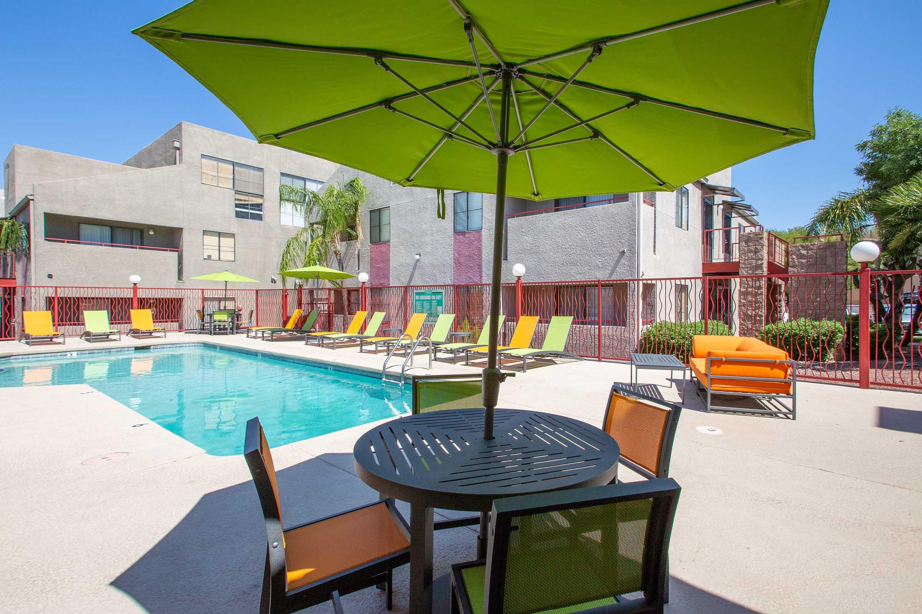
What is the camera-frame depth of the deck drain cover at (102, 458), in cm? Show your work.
Edges: (82, 461), (128, 454)
True span across the view ≈ 35.7 cm
Span in the image = sqrt((128 - 82)^2 + (461 - 454)^2) = 47 px
Focal length ≈ 460 px
Distance from the camera = focal length * true span / span in the image = 460 * 35.7 / 47 = 349.4 cm
